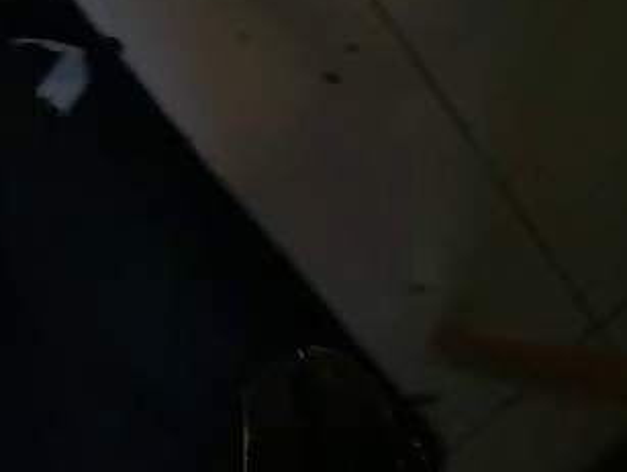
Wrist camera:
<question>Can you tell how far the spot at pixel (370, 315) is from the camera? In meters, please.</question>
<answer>Around 0.686 meters.</answer>
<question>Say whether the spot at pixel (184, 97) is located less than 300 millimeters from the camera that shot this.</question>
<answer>No.</answer>
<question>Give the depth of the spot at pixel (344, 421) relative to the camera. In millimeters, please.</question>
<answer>Looks like 83 millimeters.</answer>
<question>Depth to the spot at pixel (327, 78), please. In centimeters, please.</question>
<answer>Approximately 63.6 centimeters.</answer>
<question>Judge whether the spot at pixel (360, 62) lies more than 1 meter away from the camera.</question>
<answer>No.</answer>
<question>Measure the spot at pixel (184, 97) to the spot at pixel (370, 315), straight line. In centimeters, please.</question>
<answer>Around 23.3 centimeters.</answer>
